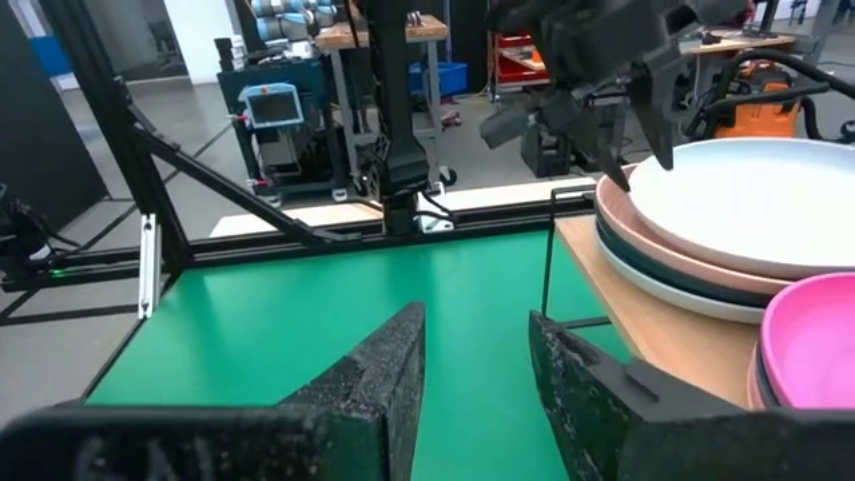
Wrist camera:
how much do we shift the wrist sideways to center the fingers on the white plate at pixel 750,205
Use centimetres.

right 23.7 centimetres

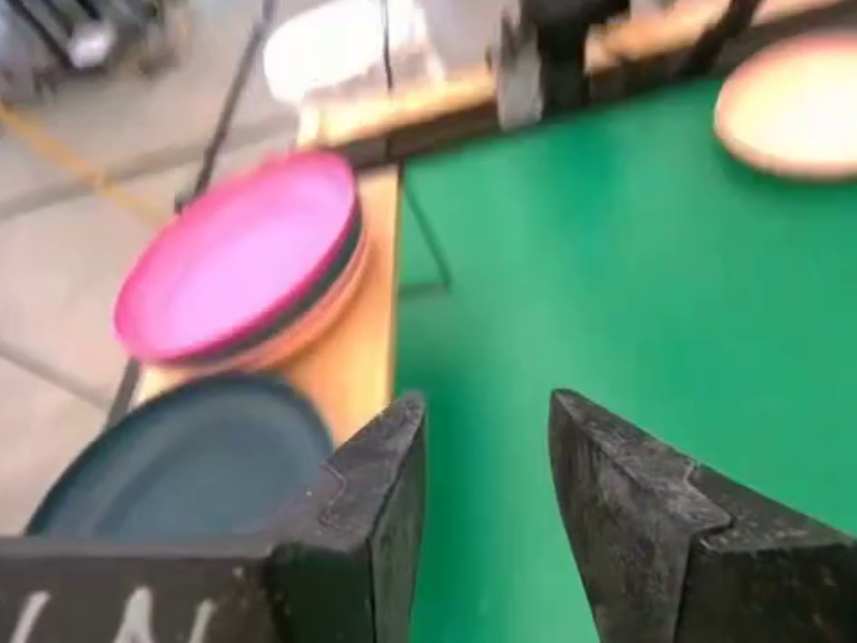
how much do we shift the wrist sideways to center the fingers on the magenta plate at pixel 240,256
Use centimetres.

left 15.8 centimetres

